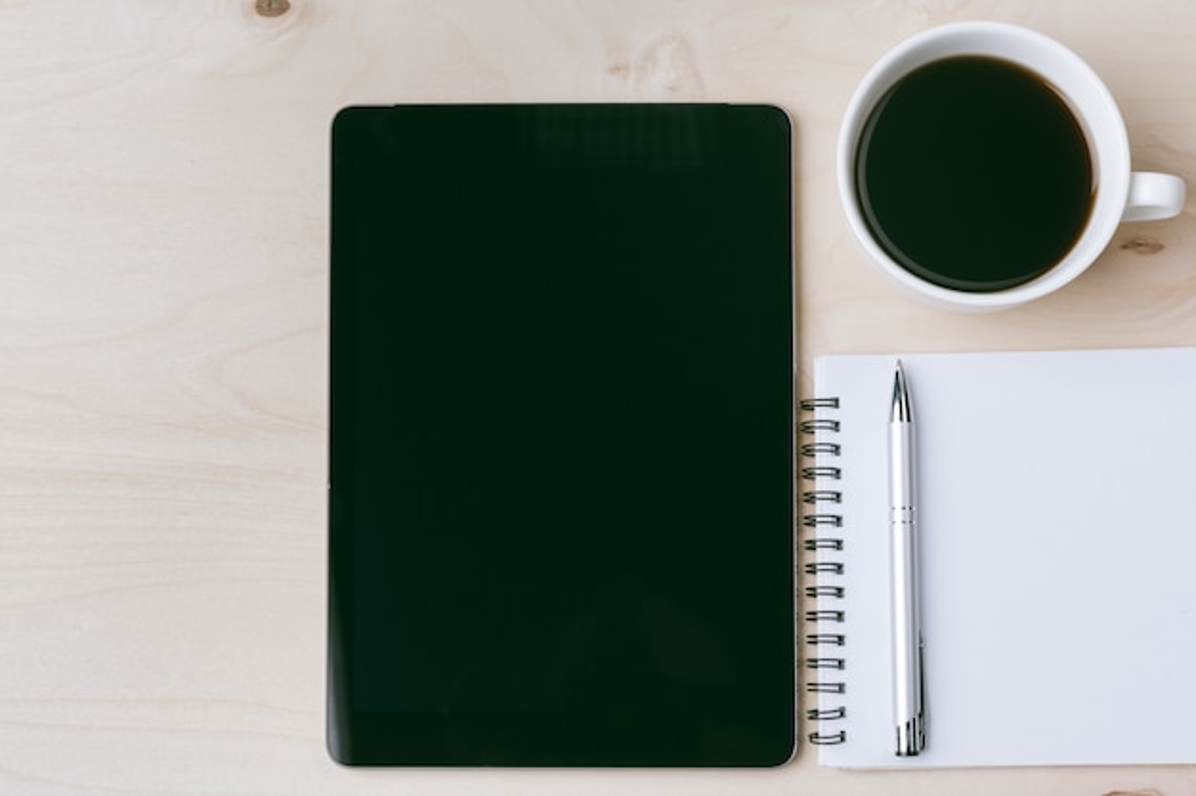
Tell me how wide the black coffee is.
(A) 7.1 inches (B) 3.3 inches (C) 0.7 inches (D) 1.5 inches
(B) 3.3 inches
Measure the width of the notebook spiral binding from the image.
0.5 inches
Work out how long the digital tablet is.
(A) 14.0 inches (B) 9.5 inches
(B) 9.5 inches
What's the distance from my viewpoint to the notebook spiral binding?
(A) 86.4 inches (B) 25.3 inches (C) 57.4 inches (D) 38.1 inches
(B) 25.3 inches
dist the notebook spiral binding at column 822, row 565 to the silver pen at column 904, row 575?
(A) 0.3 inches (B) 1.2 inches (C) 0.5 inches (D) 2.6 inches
(B) 1.2 inches
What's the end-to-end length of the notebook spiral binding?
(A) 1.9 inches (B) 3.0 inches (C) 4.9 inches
(C) 4.9 inches
